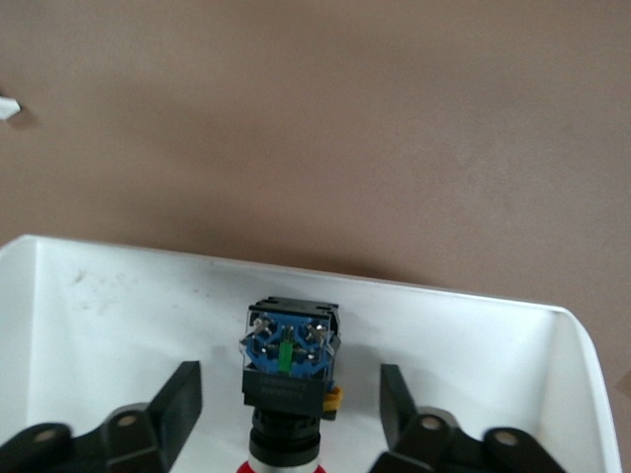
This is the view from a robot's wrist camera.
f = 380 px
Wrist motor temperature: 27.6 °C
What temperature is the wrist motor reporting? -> The wrist motor is reporting 27.6 °C.
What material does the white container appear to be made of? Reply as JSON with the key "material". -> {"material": "plastic"}
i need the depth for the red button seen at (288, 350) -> about 16.5 cm
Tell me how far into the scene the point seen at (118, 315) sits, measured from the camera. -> about 21.5 cm
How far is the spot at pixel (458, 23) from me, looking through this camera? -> about 28.7 cm
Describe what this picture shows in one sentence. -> A black electrical switch part with a blue and green section sits between two black gripper fingers over a white bin on a plain brown surface.
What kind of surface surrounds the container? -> A plain brown surface
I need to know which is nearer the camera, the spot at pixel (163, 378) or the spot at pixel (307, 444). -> the spot at pixel (307, 444)
